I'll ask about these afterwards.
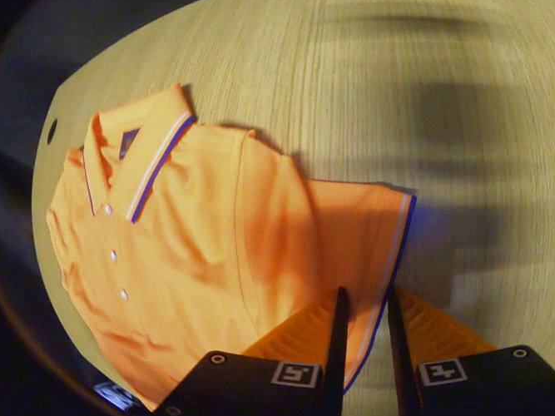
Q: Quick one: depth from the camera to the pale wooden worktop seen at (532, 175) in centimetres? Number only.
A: 10.0
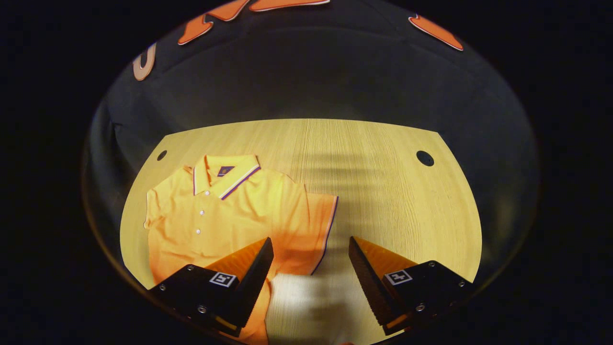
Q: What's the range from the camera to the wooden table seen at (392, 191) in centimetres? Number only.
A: 23.8
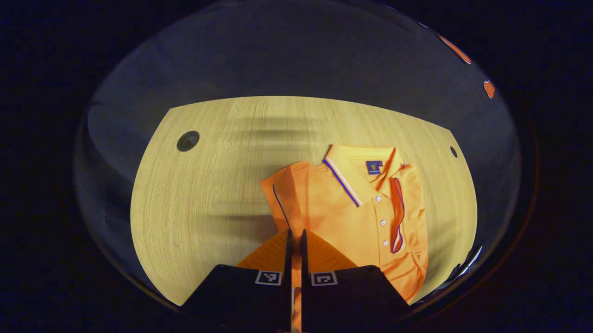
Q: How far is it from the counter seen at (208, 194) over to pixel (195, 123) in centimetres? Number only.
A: 21.0
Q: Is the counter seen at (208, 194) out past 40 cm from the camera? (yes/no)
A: No.
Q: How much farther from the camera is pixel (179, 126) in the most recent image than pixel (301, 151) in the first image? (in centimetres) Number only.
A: 11.7
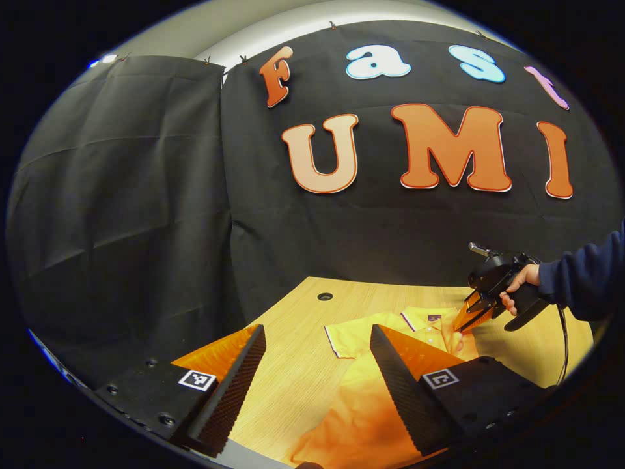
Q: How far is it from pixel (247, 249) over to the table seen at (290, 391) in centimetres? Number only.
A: 72.6
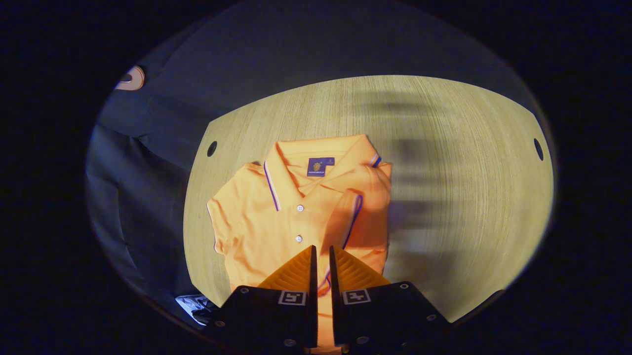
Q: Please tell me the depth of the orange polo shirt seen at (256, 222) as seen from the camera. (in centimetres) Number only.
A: 24.1
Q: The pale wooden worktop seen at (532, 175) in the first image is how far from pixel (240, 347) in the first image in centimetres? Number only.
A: 22.6
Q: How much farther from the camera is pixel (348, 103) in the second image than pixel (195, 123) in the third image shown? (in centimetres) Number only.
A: 4.7
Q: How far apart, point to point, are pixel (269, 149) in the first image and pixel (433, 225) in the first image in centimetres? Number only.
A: 10.9
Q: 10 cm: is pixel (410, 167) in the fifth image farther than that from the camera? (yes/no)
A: Yes.
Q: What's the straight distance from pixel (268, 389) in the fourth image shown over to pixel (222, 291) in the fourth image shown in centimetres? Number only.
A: 67.1
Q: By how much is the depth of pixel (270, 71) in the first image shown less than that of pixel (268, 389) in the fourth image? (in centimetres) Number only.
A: 14.5
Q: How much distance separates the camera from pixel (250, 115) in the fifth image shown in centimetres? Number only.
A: 33.6
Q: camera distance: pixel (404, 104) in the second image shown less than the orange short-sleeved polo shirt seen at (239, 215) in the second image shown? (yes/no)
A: No.
